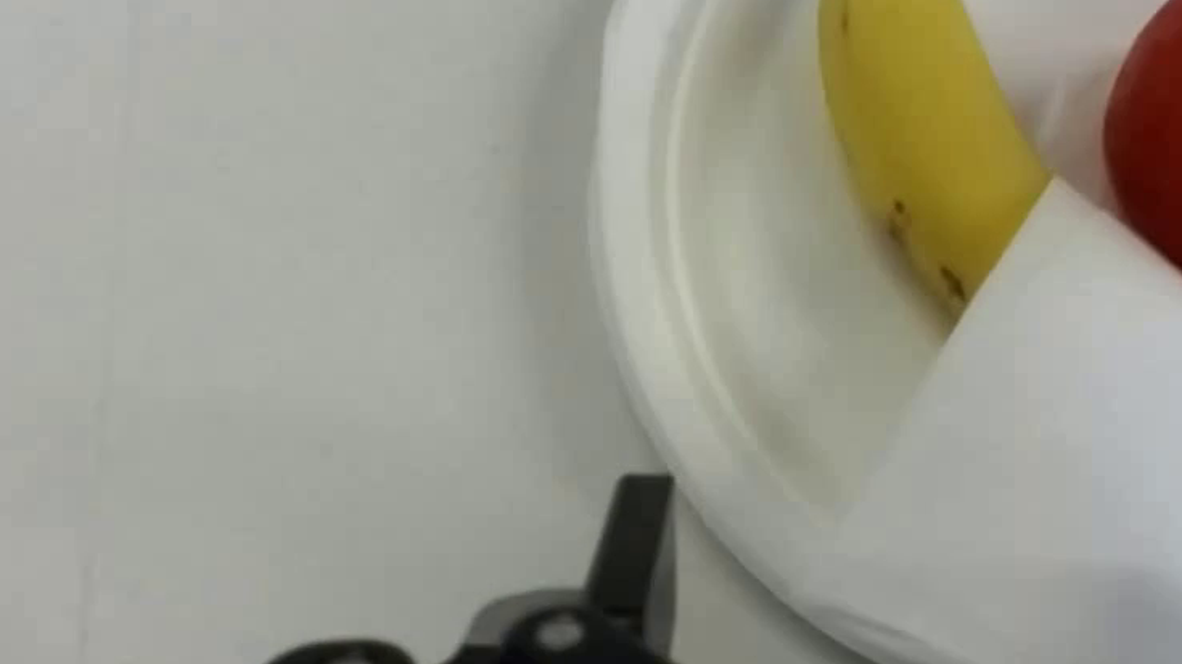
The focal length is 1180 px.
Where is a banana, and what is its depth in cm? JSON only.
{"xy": [946, 168], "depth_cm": 23.8}
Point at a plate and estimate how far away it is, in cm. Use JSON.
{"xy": [775, 325], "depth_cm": 26.4}
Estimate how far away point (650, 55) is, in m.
0.246
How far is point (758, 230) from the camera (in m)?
0.264
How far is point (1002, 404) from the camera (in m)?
0.201
